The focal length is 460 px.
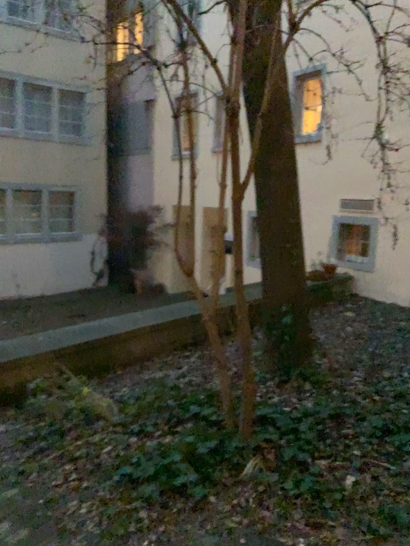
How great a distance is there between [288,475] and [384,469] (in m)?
0.56

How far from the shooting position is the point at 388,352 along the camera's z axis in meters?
3.93

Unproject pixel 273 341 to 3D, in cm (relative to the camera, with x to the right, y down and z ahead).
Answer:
(54, 58, 357)

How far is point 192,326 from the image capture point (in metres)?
4.78

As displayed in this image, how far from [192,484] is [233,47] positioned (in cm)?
206

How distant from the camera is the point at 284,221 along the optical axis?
3.47 m

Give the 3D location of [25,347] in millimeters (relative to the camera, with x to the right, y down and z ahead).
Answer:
(-1469, 665, 3768)

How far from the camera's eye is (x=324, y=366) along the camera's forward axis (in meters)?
3.19

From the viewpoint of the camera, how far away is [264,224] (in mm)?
3475

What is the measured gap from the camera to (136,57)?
3018mm

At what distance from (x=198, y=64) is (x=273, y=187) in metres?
1.16

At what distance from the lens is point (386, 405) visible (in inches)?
120

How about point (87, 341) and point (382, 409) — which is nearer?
point (382, 409)

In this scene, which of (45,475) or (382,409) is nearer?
(45,475)

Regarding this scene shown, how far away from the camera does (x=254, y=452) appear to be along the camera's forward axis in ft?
8.22

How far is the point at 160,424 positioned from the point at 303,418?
89 cm

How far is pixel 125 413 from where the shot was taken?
3.08m

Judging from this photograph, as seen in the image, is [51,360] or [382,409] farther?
[51,360]

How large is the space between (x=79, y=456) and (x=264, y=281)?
1.79 meters

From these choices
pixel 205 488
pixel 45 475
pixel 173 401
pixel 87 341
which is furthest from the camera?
pixel 87 341

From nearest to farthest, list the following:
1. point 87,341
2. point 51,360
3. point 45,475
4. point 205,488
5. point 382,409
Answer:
point 205,488 < point 45,475 < point 382,409 < point 51,360 < point 87,341

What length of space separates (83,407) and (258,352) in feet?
4.41

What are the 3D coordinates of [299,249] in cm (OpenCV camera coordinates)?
(73, -13, 351)
